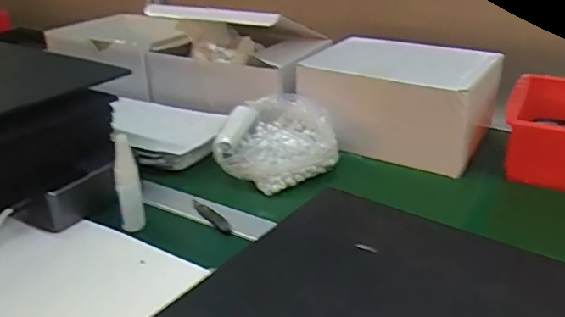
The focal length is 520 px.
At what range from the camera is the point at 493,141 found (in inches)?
31.11

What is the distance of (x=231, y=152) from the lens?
2.161 feet

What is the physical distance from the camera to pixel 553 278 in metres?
0.48

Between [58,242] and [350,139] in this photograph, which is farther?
[350,139]

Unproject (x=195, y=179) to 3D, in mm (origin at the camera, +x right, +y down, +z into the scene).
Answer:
(-116, 28, 692)

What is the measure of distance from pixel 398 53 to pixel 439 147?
16.8cm

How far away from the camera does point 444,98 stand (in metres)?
0.64

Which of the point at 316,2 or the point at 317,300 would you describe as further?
the point at 316,2

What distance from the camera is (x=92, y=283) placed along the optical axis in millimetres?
476

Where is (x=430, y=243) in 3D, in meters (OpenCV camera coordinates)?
(0.148, 0.085, 0.521)

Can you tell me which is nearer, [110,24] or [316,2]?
[110,24]

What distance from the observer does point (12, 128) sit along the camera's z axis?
54.5cm

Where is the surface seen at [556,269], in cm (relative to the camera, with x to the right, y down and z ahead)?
(25.4, 10.3, 48.2)

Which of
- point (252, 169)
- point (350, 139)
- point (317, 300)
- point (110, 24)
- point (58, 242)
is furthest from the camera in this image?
point (110, 24)

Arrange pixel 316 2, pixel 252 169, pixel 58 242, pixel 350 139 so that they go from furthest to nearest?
pixel 316 2 > pixel 350 139 > pixel 252 169 > pixel 58 242

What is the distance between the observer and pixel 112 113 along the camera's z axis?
65.2 cm

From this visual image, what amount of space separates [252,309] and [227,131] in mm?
294

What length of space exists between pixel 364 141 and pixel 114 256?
0.36m

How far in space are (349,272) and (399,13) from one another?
1.66m

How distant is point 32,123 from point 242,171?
0.24 m

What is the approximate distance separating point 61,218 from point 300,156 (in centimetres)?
28.9

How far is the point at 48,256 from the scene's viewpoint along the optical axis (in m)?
0.53

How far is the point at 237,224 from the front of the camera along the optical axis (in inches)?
23.79
